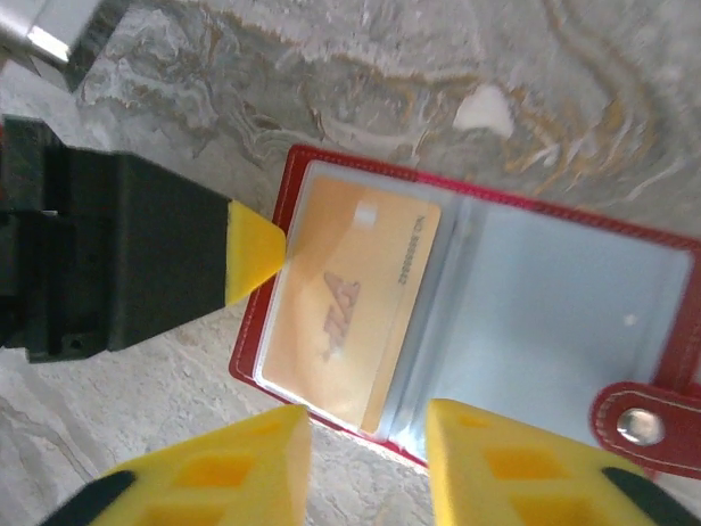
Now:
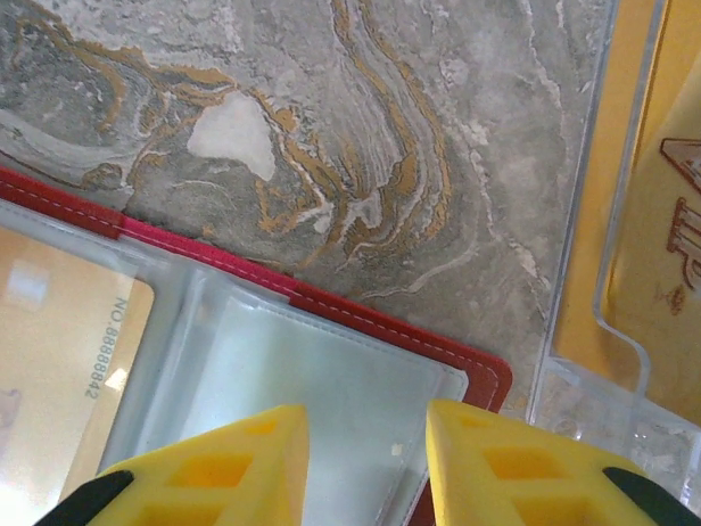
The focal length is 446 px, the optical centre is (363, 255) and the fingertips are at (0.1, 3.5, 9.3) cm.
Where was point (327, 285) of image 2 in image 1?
[559, 201]
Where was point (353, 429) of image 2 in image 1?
[590, 304]
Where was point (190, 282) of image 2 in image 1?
[461, 208]
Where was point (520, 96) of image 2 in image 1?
out of view
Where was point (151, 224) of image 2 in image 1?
[433, 174]
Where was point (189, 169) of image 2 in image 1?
[455, 138]
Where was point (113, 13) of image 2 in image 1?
[407, 56]
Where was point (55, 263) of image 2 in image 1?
[380, 200]
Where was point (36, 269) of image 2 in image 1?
[370, 205]
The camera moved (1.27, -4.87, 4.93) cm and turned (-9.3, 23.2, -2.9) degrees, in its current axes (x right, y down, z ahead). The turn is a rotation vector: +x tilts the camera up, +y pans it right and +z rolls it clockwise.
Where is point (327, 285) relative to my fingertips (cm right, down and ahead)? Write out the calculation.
Same point in image 1: (559, 201)
Lens distortion: small
Without the rotation = (559, 201) rotated by (9.3, -23.2, 2.9) degrees = (374, 138)
Shift in y = 138 − 285 = -147 px
Pixels from centre = 138 − 255 = -117 px
Depth = (focal length × move down − pixels from centre × move ahead) / shift = (446 × (-4.87) − (-117) × 4.93) / (-147) = (-2172.02 − (-576.81)) / (-147) = -1595.21 / (-147) = 10.9 cm
Right of the camera = (x − centre x) × depth / focal length = (327 − 363) × 10.9 / 446 = -0.9 cm
Down from the camera = (y − centre y) × depth / focal length = (285 − 255) × 10.9 / 446 = 0.7 cm
Offset = (right, down, depth) − fingertips = (-0.9, 0.7, 10.9) − (0.1, 3.5, 9.3) = (-1.0, -2.8, 1.6) cm
Between the fingers? no
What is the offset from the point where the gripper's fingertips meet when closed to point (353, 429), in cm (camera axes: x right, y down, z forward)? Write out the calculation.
Same point in image 1: (590, 304)
Lens distortion: small
Without the rotation = (590, 304) rotated by (9.3, -23.2, 2.9) degrees = (391, 235)
Shift in y = 235 − 429 = -194 px
Pixels from centre = 235 − 255 = -20 px
Depth = (focal length × move down − pixels from centre × move ahead) / shift = (446 × (-4.87) − (-20) × 4.93) / (-194) = (-2172.02 − (-98.6)) / (-194) = -2073.42 / (-194) = 10.7 cm
Right of the camera = (x − centre x) × depth / focal length = (353 − 363) × 10.7 / 446 = -0.2 cm
Down from the camera = (y − centre y) × depth / focal length = (429 − 255) × 10.7 / 446 = 4.2 cm
Offset = (right, down, depth) − fingertips = (-0.2, 4.2, 10.7) − (0.1, 3.5, 9.3) = (-0.3, 0.7, 1.4) cm
Between the fingers? maybe
